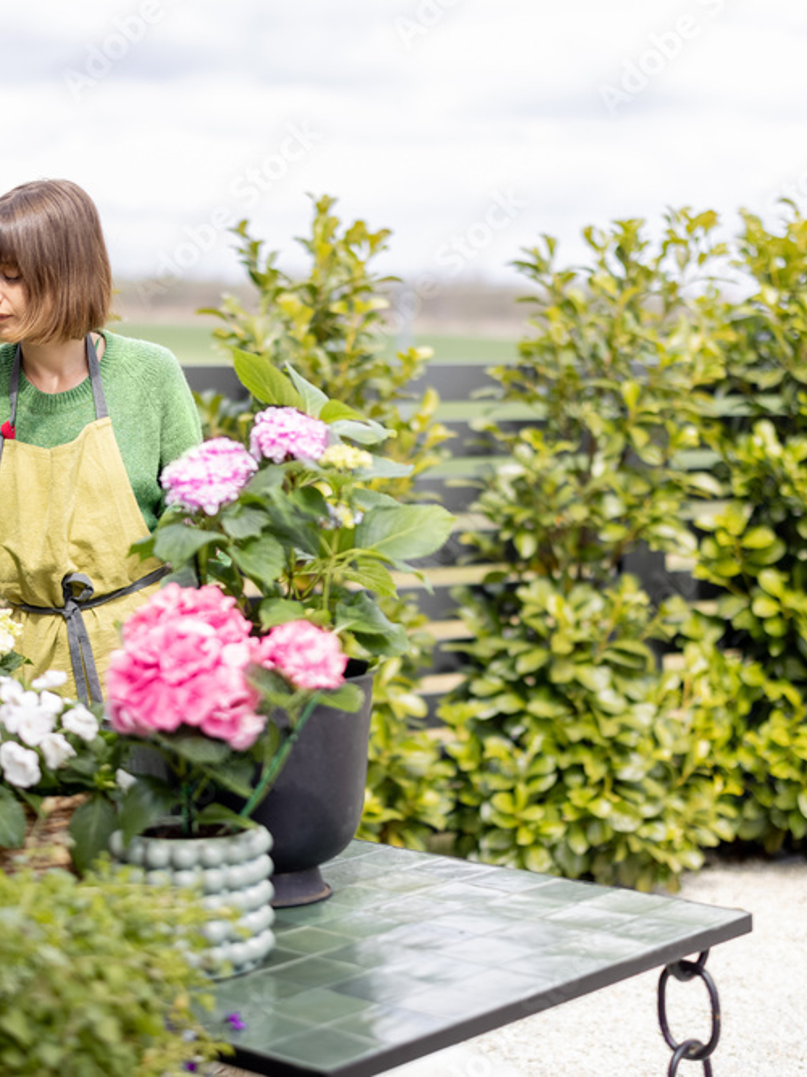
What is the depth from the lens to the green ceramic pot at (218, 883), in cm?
137.9
